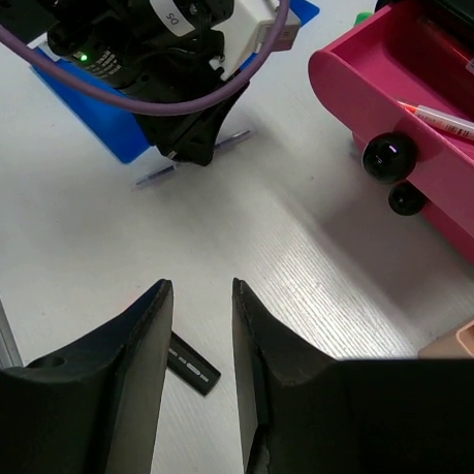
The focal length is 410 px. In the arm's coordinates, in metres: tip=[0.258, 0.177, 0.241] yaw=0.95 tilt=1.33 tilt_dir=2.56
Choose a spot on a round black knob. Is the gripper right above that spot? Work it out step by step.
Round black knob: at (389, 155)
Where the gripper would land: (251, 373)
Gap right in the image ≈ 0.096 m
Gap up in the image ≈ 0.098 m
Image right, in the arm's axes = (cos(yaw), sin(yaw)) = (cos(0.95), sin(0.95)) = (0.582, 0.813)
Image up, in the arm's axes = (-sin(yaw), cos(yaw)) = (-0.813, 0.582)
Move = gap right × image right + gap up × image up = 0.096 × (0.582, 0.813) + 0.098 × (-0.813, 0.582) = (-0.024, 0.135) m
New position = tip + move = (0.258, 0.177) + (-0.024, 0.135) = (0.234, 0.312) m
Length of the move = √((-0.024)² + 0.135²) = 0.137 m
Lined up (within 0.02 m)? 0.137 ≥ 0.02, so no
